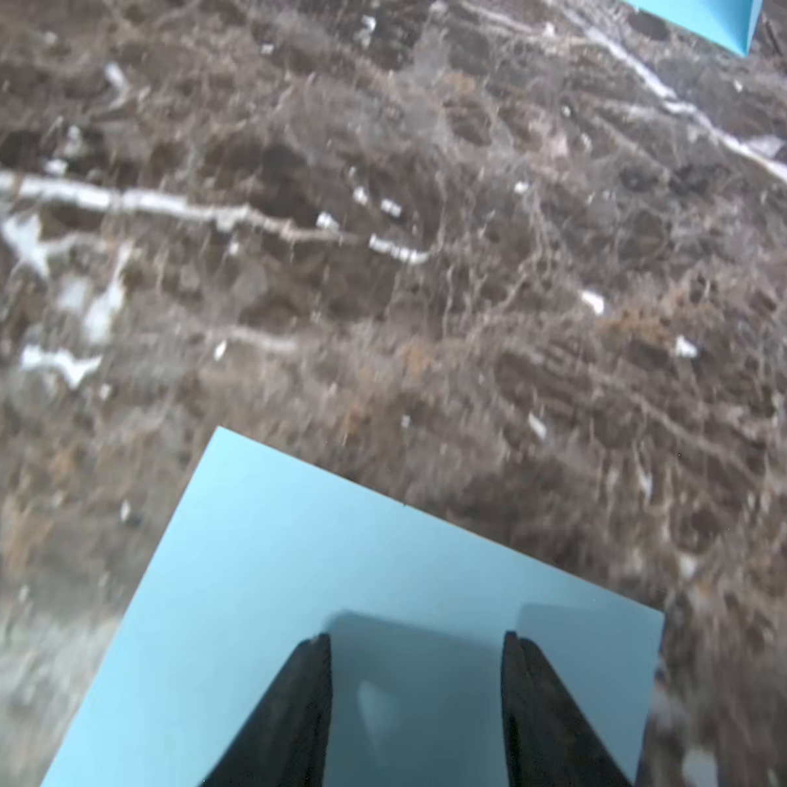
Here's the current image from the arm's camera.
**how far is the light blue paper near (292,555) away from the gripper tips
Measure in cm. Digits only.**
3.5

